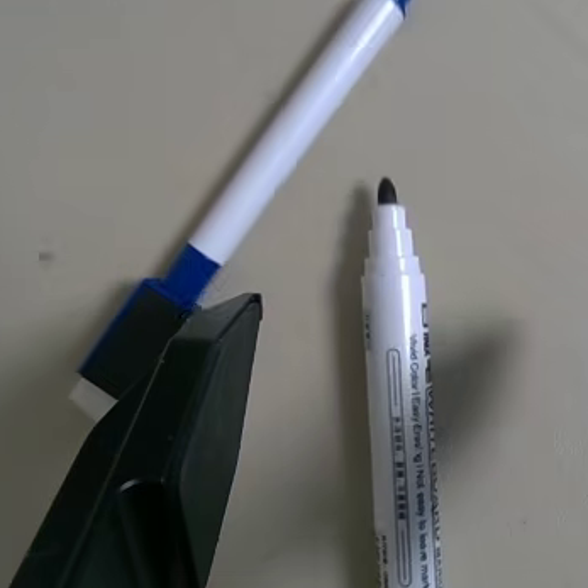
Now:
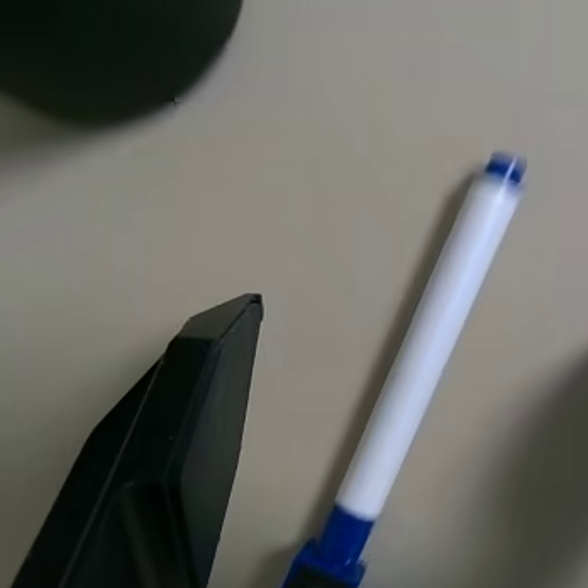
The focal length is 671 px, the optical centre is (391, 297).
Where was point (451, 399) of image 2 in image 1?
[306, 192]
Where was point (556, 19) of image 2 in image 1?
out of view
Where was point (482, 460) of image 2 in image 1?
[322, 248]
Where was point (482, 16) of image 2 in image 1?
out of view
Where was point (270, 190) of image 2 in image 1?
out of view
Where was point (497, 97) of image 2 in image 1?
out of view
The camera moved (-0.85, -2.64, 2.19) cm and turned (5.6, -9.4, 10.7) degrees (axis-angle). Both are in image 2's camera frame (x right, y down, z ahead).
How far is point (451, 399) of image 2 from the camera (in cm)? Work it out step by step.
In image 1: (306, 192)
Lens distortion: small
Without the rotation = (306, 192) rotated by (-5.6, 9.4, -10.7) degrees = (405, 266)
Parallax in y = 266 - 399 = -133 px
Pixels from centre = 266 - 297 = -31 px
Depth = (focal length · move down - pixels from centre · move ahead) / parallax = (671 · (-2.64) - (-31) · 2.19) / (-133) = (-1771.44 - (-67.89)) / (-133) = -1703.55 / (-133) = 12.8 cm
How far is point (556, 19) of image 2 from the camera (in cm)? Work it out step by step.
In image 1: out of view, so can't triangulate
Depth ≈ 12.7 cm
